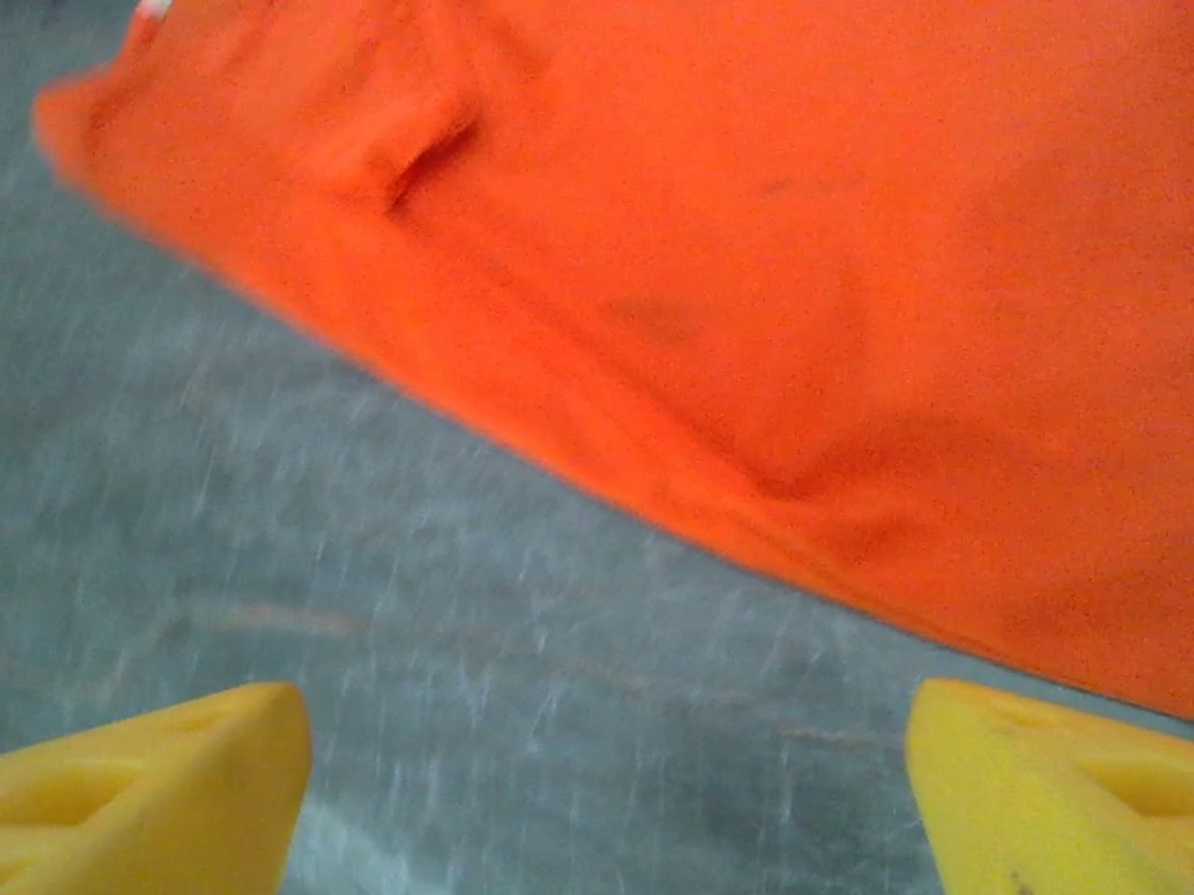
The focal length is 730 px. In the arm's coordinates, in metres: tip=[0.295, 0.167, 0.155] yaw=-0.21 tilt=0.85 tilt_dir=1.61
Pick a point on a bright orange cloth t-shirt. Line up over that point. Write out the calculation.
Bright orange cloth t-shirt: pixel (823, 280)
Where the gripper would land: (731, 718)
Error right in the image ≈ 0.041 m
Error up in the image ≈ 0.144 m
Image right, in the arm's axes = (cos(yaw), sin(yaw)) = (cos(-0.21), sin(-0.21)) = (0.978, -0.208)
Image up, in the arm's axes = (-sin(yaw), cos(yaw)) = (0.208, 0.978)
Move = error right × image right + error up × image up = 0.041 × (0.978, -0.208) + 0.144 × (0.208, 0.978) = (0.070, 0.132) m
Target = tip + move = (0.295, 0.167) + (0.070, 0.132) = (0.365, 0.299) m
Length of the move = √(0.070² + 0.132²) = 0.149 m
Lined up before moving (within 0.02 m)? 0.149 ≥ 0.02, so no
